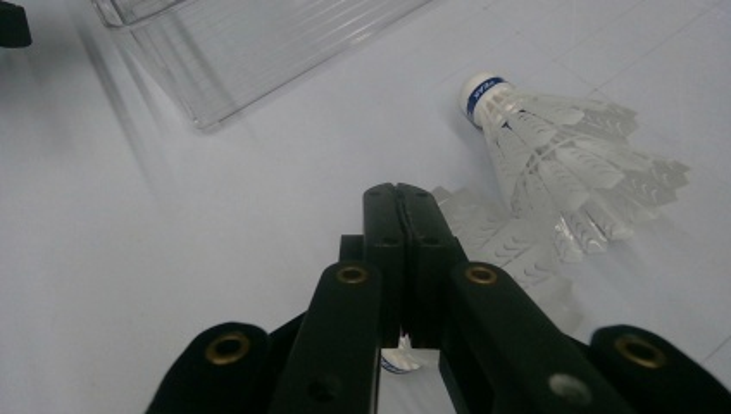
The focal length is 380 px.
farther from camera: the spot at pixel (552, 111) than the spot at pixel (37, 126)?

no

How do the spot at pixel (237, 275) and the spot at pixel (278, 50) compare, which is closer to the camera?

the spot at pixel (237, 275)

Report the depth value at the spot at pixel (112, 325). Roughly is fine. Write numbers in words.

one hundred eighty-four millimetres

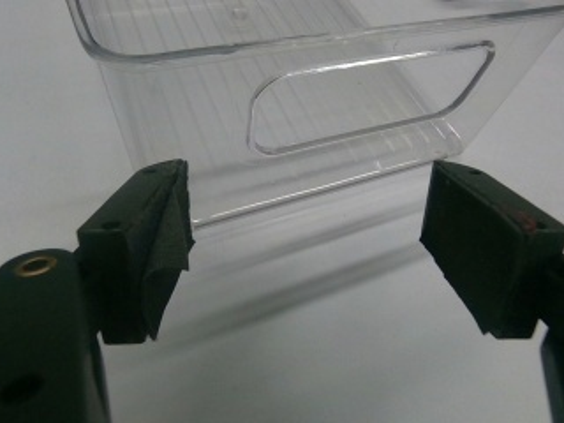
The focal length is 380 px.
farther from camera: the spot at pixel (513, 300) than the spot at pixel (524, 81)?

no

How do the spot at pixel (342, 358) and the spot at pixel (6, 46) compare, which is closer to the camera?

the spot at pixel (342, 358)

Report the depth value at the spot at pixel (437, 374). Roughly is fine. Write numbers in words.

one hundred thirty-five millimetres

